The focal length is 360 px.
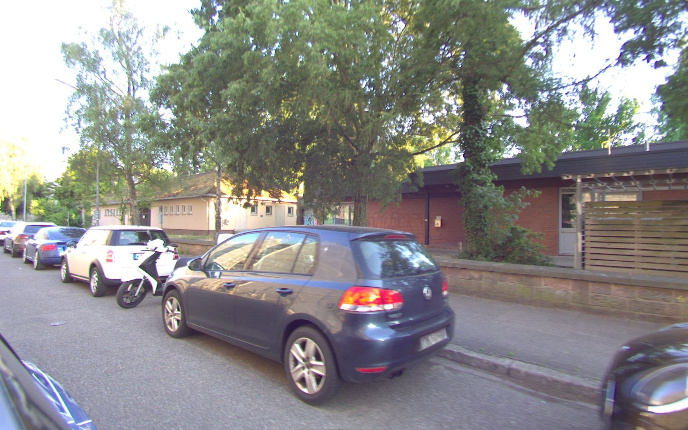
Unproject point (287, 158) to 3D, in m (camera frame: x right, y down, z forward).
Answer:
(-1.51, -1.58, 10.50)

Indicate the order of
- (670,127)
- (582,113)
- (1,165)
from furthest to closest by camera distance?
(1,165) → (670,127) → (582,113)

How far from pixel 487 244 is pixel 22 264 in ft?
50.2

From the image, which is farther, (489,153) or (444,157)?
(444,157)

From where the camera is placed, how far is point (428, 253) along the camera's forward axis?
3.39 m

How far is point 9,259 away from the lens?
1370cm

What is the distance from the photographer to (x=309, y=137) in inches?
429

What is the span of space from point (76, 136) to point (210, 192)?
30.2 ft

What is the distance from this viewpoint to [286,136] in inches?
404

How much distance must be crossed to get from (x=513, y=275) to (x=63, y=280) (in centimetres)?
1000

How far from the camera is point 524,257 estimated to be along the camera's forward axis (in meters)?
9.96

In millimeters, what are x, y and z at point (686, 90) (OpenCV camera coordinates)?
(4899, -1682, 5032)

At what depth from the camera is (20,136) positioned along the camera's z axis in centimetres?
5427

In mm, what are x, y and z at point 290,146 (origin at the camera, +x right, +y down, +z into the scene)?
(-1452, -1953, 10691)

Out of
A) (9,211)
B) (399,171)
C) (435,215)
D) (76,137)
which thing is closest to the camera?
(399,171)

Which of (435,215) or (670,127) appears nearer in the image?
(435,215)

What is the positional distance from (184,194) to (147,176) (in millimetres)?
8661

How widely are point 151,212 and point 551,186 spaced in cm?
3474

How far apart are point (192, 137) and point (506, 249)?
1044cm

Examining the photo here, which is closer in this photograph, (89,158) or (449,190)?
(449,190)

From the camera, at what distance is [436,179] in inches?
695

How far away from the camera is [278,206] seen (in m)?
33.3

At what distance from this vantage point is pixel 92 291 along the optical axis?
7159 mm
